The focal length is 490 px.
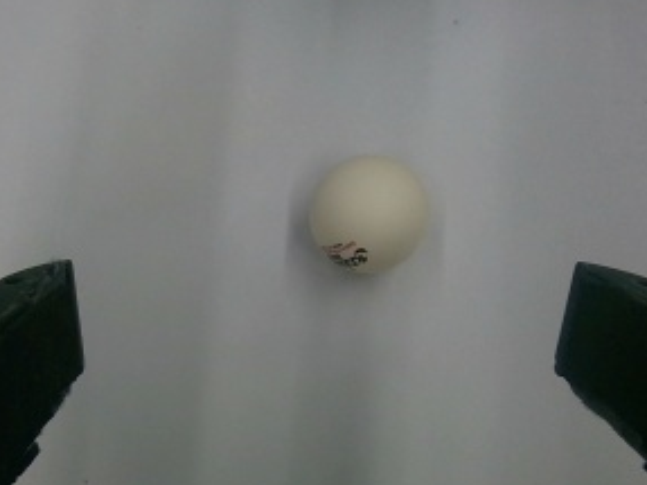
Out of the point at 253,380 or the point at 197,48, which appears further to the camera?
the point at 197,48

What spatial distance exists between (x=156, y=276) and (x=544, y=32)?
0.184 m

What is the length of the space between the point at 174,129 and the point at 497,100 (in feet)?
0.432

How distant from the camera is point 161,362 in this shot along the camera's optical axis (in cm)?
18.6

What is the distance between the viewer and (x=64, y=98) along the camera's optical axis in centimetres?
21.0

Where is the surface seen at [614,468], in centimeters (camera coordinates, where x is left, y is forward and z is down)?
(-9.7, 17.3, 7.6)

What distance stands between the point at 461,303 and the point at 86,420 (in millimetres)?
150

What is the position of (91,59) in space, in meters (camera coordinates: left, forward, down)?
(0.106, 0.213, -0.083)

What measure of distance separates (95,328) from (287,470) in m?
0.093

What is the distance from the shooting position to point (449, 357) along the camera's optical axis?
0.595ft

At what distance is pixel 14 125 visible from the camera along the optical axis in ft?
0.686

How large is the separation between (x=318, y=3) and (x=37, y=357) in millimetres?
194

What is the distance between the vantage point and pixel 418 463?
0.175 m

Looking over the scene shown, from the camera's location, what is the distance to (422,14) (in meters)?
0.208

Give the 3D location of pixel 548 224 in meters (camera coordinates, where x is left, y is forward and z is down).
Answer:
(-0.083, 0.190, -0.007)

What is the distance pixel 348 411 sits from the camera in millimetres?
179

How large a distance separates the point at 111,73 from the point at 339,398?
0.557 feet

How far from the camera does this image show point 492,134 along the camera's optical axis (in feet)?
0.647

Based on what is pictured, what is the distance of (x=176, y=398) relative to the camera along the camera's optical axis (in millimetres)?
183

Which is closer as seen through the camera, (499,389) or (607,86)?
(499,389)

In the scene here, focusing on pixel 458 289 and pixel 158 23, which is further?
pixel 158 23
